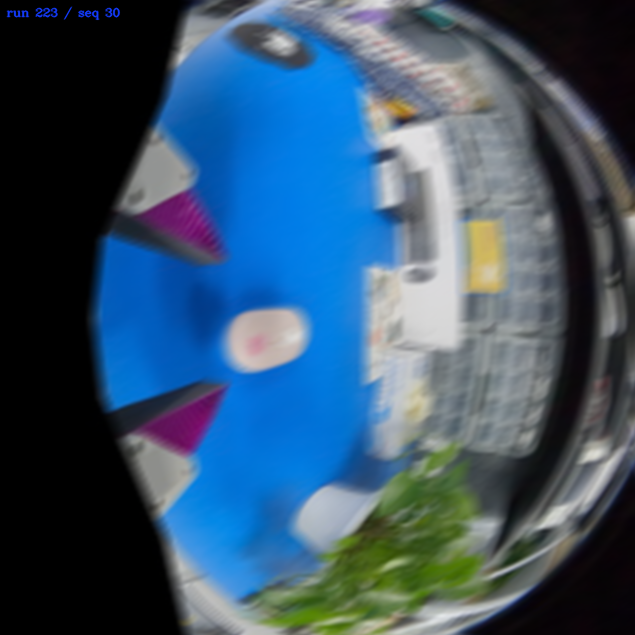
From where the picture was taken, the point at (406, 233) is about 492 mm away.
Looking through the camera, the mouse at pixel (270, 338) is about 232 mm away.
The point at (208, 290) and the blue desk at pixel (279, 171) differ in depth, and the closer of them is the point at (208, 290).
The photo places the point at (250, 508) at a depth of 247 mm.
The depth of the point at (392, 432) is 440 mm.
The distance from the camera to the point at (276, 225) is 265 mm.
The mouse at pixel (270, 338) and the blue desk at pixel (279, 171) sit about 198 mm from each other.
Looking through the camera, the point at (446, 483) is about 300 mm away.
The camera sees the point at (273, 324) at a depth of 238 mm.
